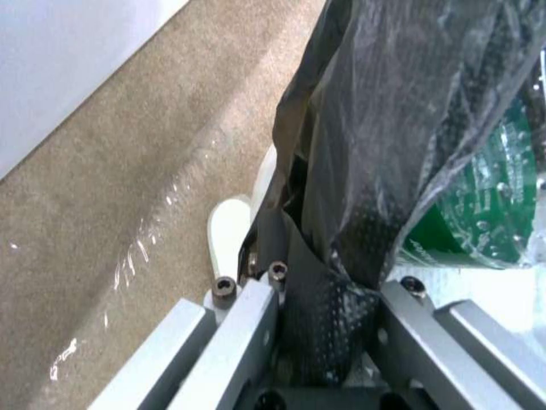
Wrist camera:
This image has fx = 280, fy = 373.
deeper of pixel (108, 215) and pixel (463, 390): pixel (108, 215)
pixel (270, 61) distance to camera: 57 centimeters
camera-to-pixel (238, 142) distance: 49 centimeters
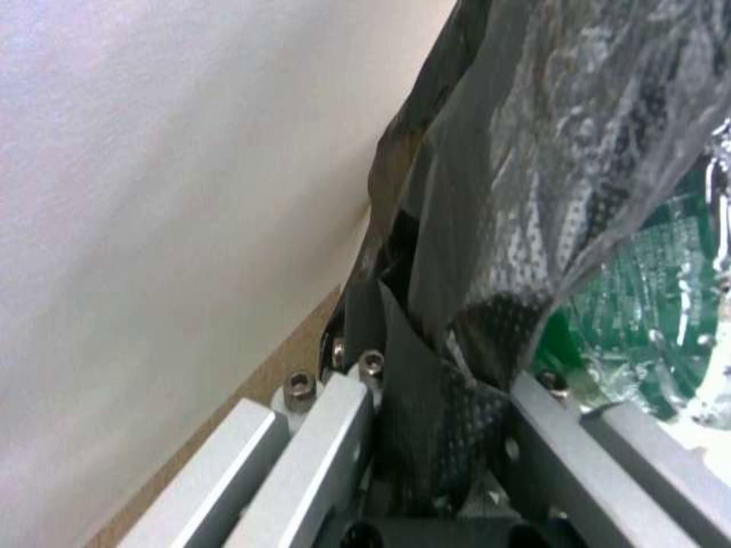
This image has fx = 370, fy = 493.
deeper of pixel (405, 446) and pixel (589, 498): pixel (405, 446)
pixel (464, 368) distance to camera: 8 centimeters
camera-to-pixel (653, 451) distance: 7 centimeters
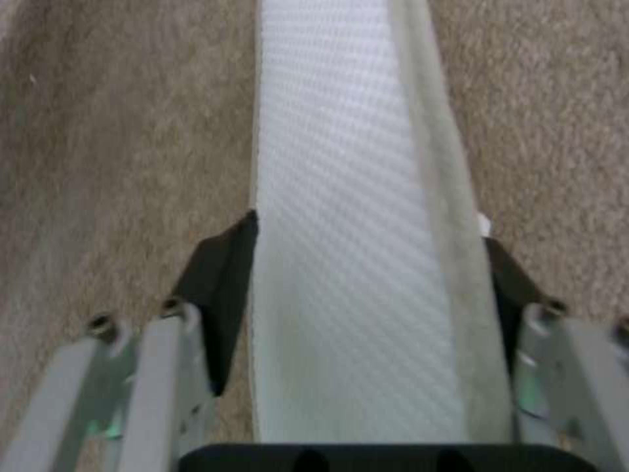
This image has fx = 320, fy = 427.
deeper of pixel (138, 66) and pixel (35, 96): pixel (35, 96)
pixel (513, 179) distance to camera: 13 centimeters
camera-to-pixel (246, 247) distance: 11 centimeters
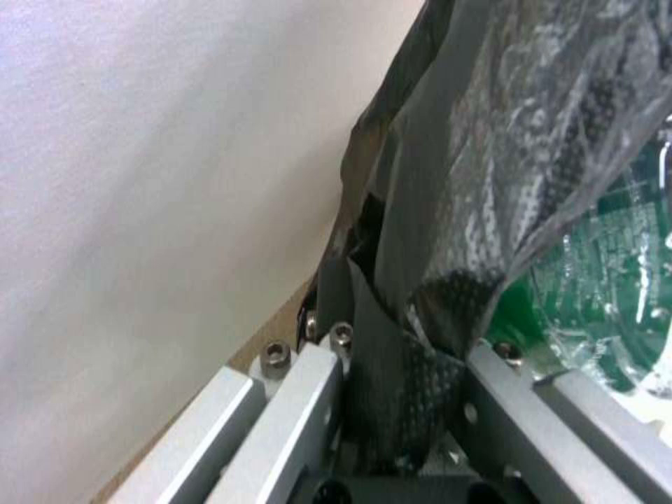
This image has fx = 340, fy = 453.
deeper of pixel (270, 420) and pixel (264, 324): pixel (264, 324)
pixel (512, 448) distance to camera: 7 centimeters
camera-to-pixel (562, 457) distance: 6 centimeters
